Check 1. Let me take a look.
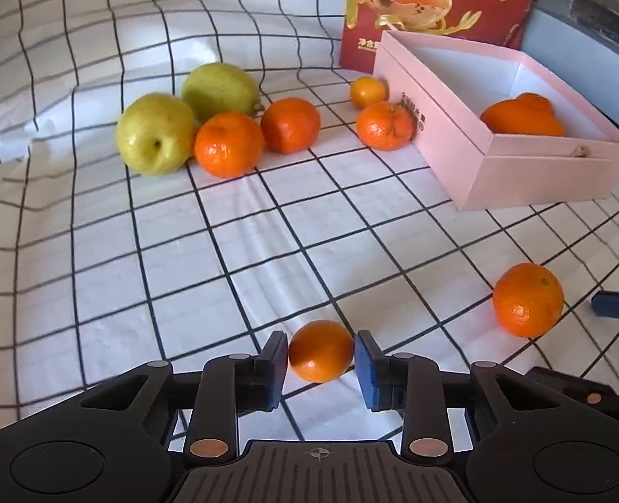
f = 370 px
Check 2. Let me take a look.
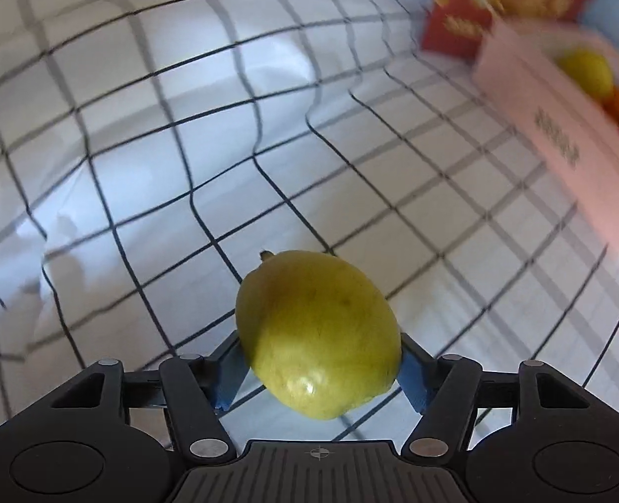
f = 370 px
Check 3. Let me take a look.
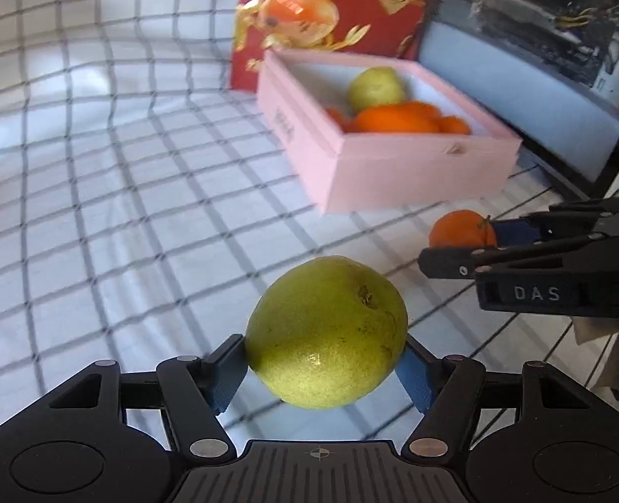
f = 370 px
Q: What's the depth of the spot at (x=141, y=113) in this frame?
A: Maybe 13.6 in.
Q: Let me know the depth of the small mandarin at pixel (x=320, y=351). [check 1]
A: 5.4 in, roughly.
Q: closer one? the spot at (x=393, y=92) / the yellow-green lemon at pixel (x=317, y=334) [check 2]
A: That's the yellow-green lemon at pixel (x=317, y=334).
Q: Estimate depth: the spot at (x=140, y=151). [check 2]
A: That's 6.9 in.
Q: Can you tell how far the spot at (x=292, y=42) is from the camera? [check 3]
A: Approximately 14.7 in.
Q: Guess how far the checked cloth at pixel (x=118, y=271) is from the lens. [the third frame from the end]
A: The depth is 8.1 in.
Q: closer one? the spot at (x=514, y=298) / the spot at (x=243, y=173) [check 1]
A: The spot at (x=514, y=298).
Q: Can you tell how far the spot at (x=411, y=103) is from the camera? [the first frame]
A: Close to 11.5 in.
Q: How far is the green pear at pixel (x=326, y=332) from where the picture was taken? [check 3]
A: The camera is 4.6 in from the green pear at pixel (x=326, y=332).
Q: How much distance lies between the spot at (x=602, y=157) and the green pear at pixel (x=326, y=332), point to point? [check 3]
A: My estimate is 15.9 in.
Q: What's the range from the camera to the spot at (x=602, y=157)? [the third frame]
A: Approximately 12.4 in.
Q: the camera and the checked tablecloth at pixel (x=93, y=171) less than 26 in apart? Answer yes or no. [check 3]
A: yes
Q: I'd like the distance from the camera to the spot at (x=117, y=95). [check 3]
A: 12.4 in.
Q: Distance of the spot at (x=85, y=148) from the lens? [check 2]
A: Its depth is about 6.6 in.
